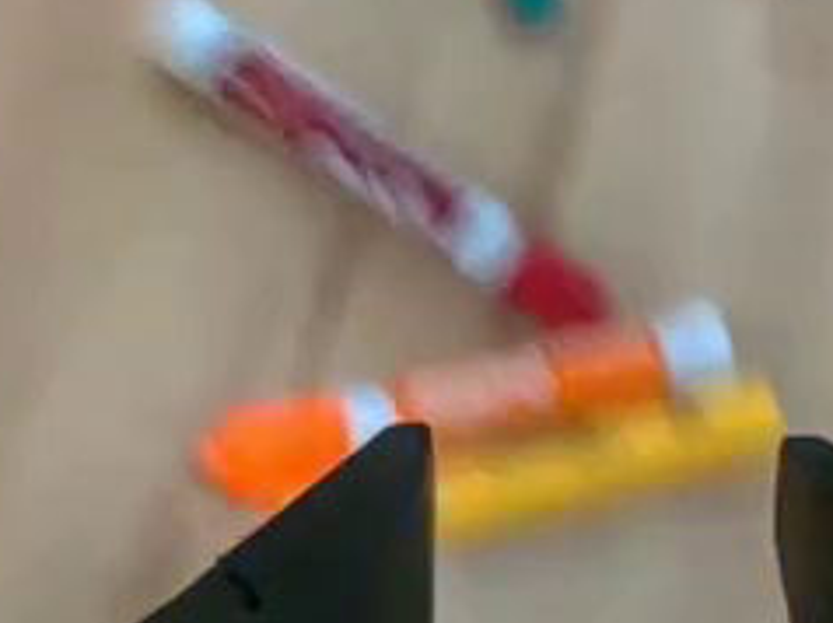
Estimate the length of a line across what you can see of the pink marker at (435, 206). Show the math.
Actual size ≈ 12.0 cm
Opposite edges: (156, 14), (600, 320)
Size in pixels = sqrt((600 - 156)^2 + (320 - 14)^2) = 539 px
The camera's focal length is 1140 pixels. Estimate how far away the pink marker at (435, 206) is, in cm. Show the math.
Depth = focal length * actual size / size in pixels = 1140 * 12.0 / 539 = 25.4 cm
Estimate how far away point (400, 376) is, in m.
0.258
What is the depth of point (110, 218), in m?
0.246
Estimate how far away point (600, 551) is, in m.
0.261
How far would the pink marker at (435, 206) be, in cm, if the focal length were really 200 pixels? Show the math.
Depth = focal length * actual size / size in pixels = 200 * 12.0 / 539 = 4.5 cm
